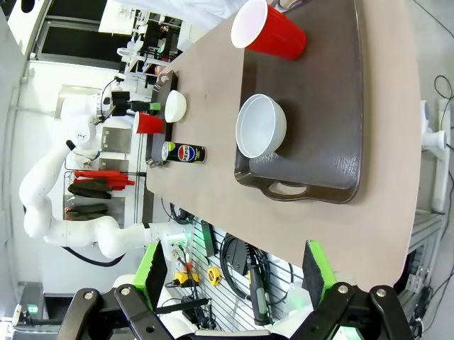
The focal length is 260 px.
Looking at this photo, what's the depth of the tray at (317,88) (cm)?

39.0 centimeters

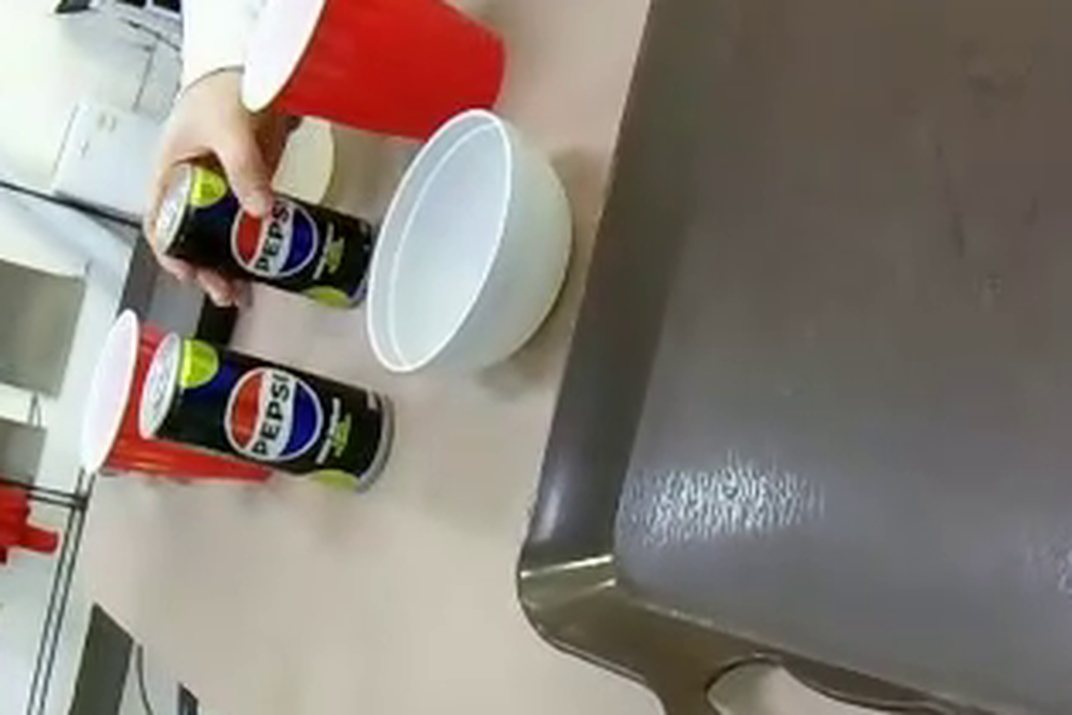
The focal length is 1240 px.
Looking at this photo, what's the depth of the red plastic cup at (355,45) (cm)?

54.5 centimeters

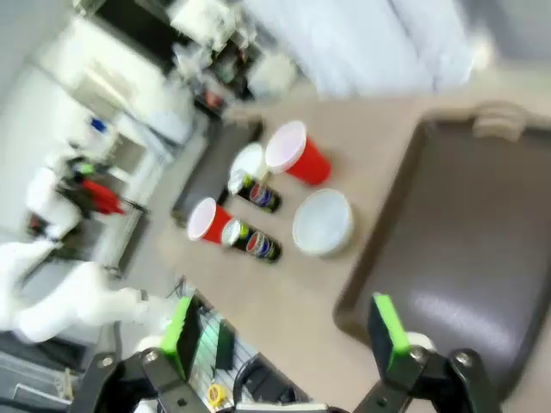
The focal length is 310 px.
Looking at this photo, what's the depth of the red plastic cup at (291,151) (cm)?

55.7 centimeters

